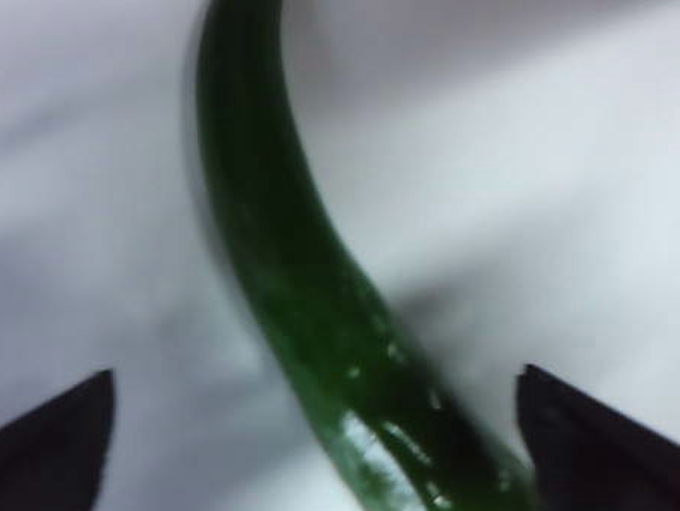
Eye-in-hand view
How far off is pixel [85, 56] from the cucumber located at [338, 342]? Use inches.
3.5 inches.
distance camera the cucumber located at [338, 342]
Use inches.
5.1 inches.
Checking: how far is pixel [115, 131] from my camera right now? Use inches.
6.1 inches.
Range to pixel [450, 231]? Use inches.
6.6 inches.
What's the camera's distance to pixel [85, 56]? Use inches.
6.1 inches.
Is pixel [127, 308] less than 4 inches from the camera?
No.
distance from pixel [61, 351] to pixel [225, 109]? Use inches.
2.6 inches.
